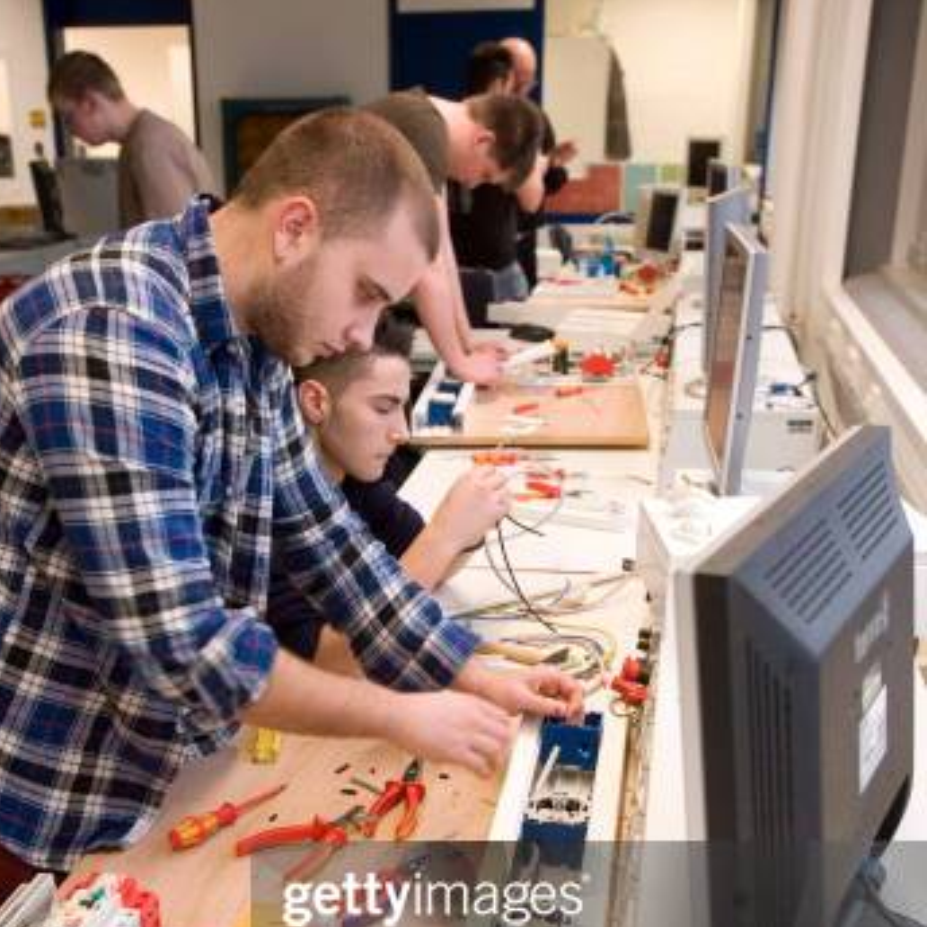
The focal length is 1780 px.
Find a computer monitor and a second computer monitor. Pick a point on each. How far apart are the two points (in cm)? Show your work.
Computer monitor: pixel (804, 777), depth: about 104.8 cm
Second computer monitor: pixel (734, 357), depth: about 217.1 cm
Gap in the image plane: about 46.8 cm
Depth gap = 217.1 - 104.8 = 112.3 cm
Total distance = sqrt(gap in the image plane^2 + depth gap^2) = sqrt(46.8^2 + 112.3^2) = 121.7 cm
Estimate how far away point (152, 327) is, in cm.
148.4
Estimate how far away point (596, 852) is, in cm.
149.3
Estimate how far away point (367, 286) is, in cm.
159.8
